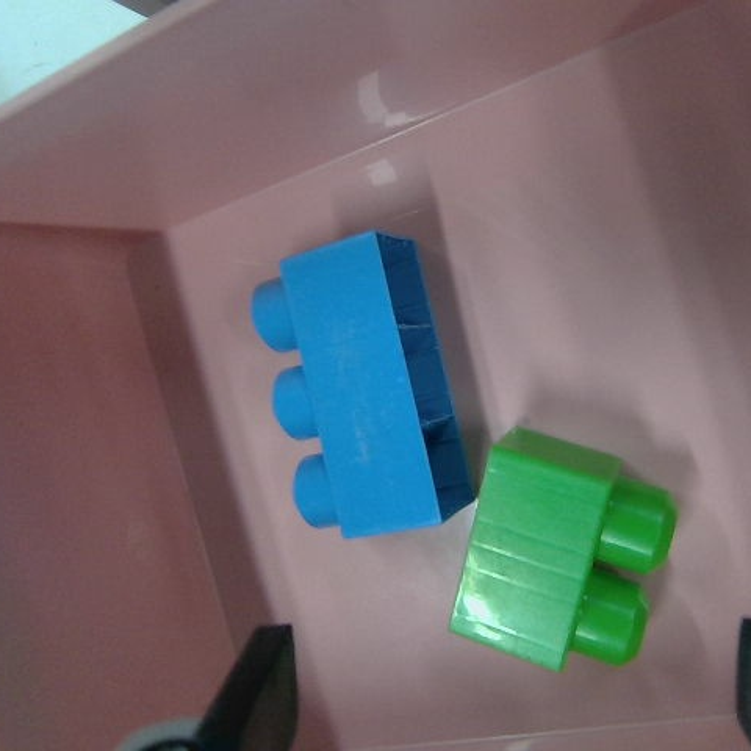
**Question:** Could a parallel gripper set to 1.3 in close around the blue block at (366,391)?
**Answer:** no

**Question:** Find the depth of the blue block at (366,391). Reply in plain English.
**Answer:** It's roughly 9.2 in from the lens.

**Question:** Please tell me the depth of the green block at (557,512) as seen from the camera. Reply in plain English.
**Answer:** 8.5 in.

